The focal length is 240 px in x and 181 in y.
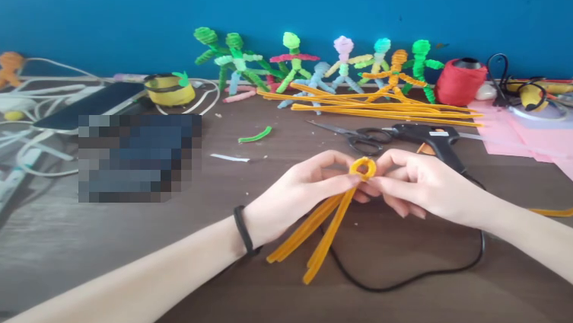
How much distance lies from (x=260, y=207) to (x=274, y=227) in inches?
0.88

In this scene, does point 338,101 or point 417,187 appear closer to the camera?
point 417,187

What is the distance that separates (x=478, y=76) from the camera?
0.924ft

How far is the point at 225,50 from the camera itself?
400 millimetres

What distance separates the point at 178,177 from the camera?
0.369 m

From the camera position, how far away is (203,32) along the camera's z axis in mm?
372

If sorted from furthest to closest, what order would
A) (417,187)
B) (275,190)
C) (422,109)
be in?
(422,109) → (275,190) → (417,187)

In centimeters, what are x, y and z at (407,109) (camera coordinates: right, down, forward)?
(19.2, -10.7, 34.7)

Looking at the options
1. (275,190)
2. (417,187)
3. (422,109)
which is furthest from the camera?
(422,109)

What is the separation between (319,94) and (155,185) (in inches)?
10.80

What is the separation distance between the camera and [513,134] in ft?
0.929

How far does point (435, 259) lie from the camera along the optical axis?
8.62 inches

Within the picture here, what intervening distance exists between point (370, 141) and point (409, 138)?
5.3cm

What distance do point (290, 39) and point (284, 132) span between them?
0.641 feet

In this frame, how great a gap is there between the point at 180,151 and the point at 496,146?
0.427m

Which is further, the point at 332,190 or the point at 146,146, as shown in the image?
the point at 146,146

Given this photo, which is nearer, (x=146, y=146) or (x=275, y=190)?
(x=275, y=190)

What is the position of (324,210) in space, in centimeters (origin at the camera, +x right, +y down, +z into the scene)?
(3.7, 5.8, 24.0)

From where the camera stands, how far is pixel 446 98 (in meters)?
0.335

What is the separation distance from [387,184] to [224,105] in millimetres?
334

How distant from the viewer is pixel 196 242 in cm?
21.8

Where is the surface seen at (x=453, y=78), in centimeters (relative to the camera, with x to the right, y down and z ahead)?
(25.3, -16.3, 30.1)

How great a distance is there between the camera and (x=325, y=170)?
25.1cm
